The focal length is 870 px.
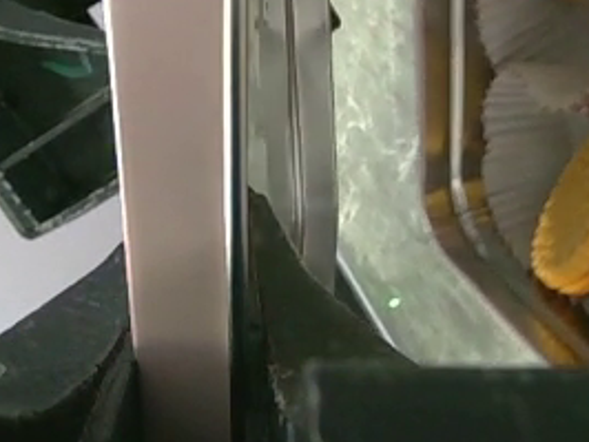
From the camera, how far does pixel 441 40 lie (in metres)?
0.257

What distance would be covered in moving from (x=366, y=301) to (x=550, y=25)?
32.6 centimetres

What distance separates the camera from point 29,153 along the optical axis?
248 mm

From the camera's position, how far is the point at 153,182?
7.1 cm

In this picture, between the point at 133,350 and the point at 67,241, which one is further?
the point at 67,241

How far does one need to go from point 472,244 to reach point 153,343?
0.213m

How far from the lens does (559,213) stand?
0.833ft

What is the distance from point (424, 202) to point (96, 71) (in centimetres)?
11.3

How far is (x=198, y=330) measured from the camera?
77 mm

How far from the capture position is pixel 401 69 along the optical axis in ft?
1.335

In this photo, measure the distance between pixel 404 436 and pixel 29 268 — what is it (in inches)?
33.41

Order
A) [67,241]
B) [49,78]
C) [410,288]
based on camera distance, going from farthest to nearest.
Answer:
1. [67,241]
2. [410,288]
3. [49,78]

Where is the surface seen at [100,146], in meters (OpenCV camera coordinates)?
(-0.056, -0.021, 0.247)

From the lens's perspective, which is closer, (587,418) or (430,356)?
(587,418)

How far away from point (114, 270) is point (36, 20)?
149 mm

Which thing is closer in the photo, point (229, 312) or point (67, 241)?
point (229, 312)

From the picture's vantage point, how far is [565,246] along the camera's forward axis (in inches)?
9.60

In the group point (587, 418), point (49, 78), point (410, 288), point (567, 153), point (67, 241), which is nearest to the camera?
point (587, 418)

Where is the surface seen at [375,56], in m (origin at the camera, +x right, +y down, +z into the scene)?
(0.040, -0.083, 0.434)

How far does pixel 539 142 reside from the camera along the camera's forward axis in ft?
0.900

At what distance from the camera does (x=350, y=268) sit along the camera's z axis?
57.6cm

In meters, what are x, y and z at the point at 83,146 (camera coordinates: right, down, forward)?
(-0.061, -0.021, 0.248)

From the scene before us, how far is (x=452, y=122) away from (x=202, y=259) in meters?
0.212
